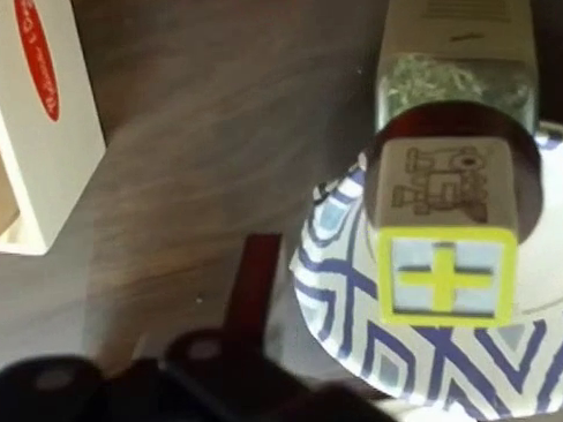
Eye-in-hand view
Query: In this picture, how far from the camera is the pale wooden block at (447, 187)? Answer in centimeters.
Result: 17.2 cm
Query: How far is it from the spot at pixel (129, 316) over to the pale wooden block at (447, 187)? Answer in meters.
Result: 0.275 m
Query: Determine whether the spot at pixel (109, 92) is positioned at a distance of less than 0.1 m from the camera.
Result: no
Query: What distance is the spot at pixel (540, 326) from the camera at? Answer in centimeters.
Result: 35.5 cm
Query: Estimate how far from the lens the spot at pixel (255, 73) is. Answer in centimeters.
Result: 31.3 cm
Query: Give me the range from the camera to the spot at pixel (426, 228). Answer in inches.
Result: 6.5 in
